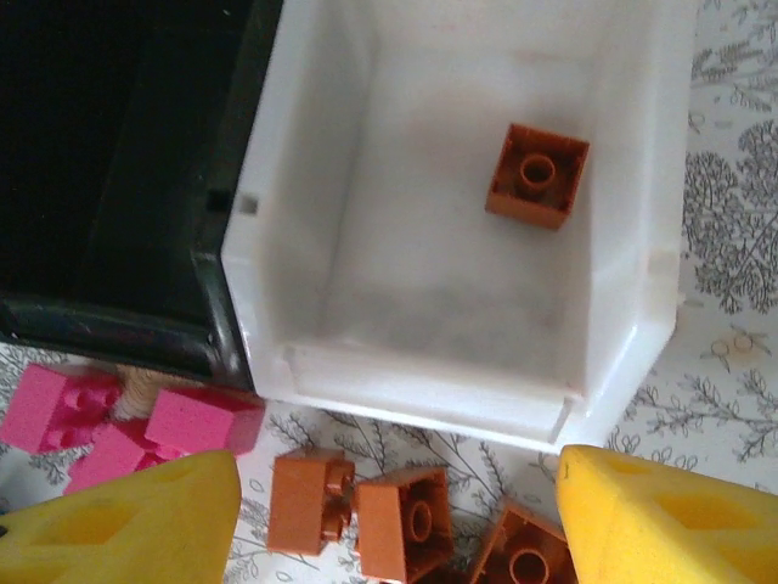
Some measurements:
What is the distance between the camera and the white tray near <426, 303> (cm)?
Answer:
about 20.2 cm
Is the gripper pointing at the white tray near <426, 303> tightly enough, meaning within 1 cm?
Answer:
no
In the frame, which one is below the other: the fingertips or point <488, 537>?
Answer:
point <488, 537>
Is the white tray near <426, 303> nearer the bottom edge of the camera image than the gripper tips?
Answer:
no
